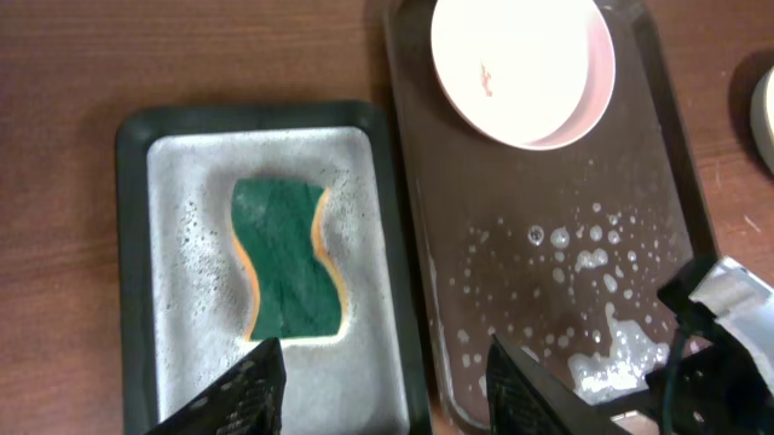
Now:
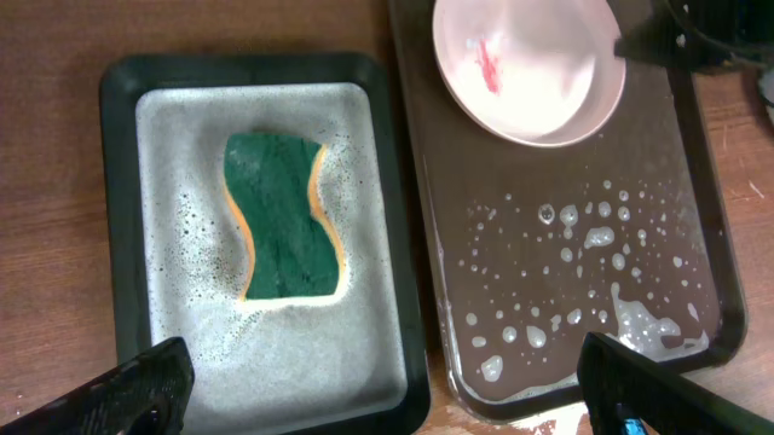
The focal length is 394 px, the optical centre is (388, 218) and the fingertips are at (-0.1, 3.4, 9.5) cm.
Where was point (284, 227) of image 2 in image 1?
[288, 269]
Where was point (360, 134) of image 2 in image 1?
[362, 172]
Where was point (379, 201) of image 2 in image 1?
[380, 239]
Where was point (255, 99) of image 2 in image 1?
[262, 143]
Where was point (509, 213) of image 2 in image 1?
[502, 236]
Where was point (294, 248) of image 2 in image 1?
[298, 289]
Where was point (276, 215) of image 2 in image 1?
[280, 258]
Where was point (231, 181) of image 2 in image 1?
[238, 225]
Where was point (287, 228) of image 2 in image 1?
[291, 270]
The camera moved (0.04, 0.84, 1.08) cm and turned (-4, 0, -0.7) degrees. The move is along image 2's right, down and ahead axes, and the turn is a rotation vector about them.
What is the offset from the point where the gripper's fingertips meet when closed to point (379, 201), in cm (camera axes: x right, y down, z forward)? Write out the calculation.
Match in image 1: (380, 239)
Lens distortion: small, but there's too little parallax to triangulate reliably
Depth ≈ 31.4 cm
Right of the camera = (x − centre x) × depth / focal length = (379 − 388) × 31.4 / 394 = -0.7 cm
Down from the camera = (y − centre y) × depth / focal length = (201 − 218) × 31.4 / 394 = -1.4 cm
Offset = (right, down, depth) − fingertips = (-0.7, -1.4, 31.4) − (-0.1, 3.4, 9.5) = (-0.6, -4.8, 21.9) cm
Would the fingertips close on that exact spot? no
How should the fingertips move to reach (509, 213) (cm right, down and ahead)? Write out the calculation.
Match in image 1: (502, 236)
Lens distortion: small
With the camera's turn undone = (502, 236) rotated by (4, 0, 0.7) degrees = (502, 210)
Disparity in x = 502 − 509 = -7 px, too small to triangulate
Depth ≈ 34.0 cm
Right of the camera = (x − centre x) × depth / focal length = (509 − 388) × 34.0 / 394 = 10.4 cm
Down from the camera = (y − centre y) × depth / focal length = (213 − 218) × 34.0 / 394 = -0.4 cm
Offset = (right, down, depth) − fingertips = (10.4, -0.4, 34.0) − (-0.1, 3.4, 9.5) = (10.5, -3.8, 24.5) cm
Would the fingertips close on that exact spot? no
